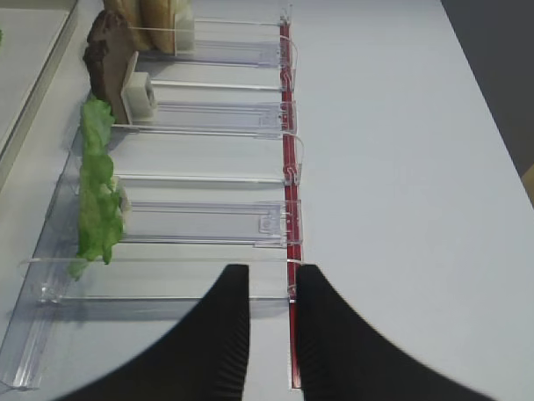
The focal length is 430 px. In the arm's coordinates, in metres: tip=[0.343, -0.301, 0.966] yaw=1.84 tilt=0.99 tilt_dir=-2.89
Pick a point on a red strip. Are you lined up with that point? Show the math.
Red strip: pixel (289, 154)
Where the gripper would land if it went straight down: (266, 400)
Error right in the picture ≈ 0.019 m
Error up in the picture ≈ 0.199 m
Picture right, in the arm's axes = (cos(yaw), sin(yaw)) = (cos(1.84), sin(1.84)) = (-0.266, 0.964)
Picture up, in the arm's axes = (-sin(yaw), cos(yaw)) = (-0.964, -0.266)
Move = error right · picture right + error up · picture up = 0.019 · (-0.266, 0.964) + 0.199 · (-0.964, -0.266) = (-0.197, -0.035) m
Target = tip + move = (0.343, -0.301) + (-0.197, -0.035) = (0.146, -0.336) m
Distance to move = √((-0.197)² + (-0.035)²) = 0.200 m
Lined up (within 0.02 m)? 0.200 ≥ 0.02, so no
